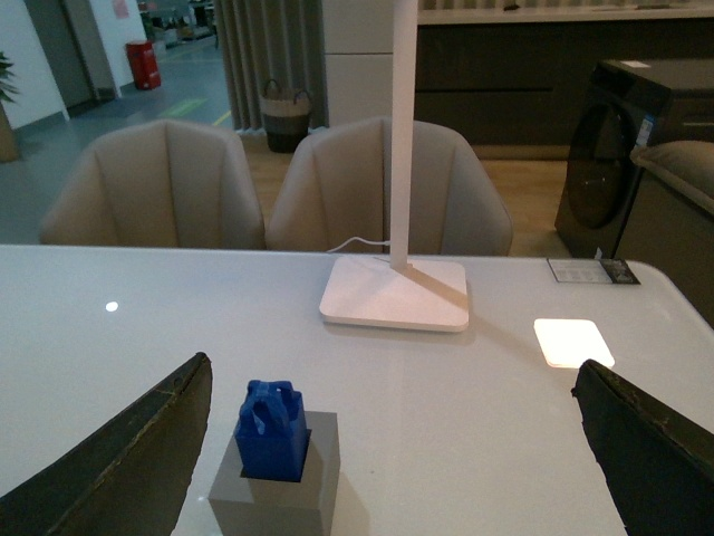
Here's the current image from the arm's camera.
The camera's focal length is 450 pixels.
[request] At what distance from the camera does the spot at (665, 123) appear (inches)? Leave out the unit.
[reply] 57.4
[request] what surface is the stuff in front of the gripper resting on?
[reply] A glossy white tabletop.
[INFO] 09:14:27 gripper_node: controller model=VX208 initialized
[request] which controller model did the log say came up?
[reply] The log shows controller model VX208.
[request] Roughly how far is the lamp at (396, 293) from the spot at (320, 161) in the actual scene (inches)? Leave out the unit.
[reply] 14.3
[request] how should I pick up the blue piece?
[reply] Grip its sides gently and lift straight up.
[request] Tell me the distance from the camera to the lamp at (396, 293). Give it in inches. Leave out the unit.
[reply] 26.6
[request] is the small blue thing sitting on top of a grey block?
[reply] Yes, it's on the block.
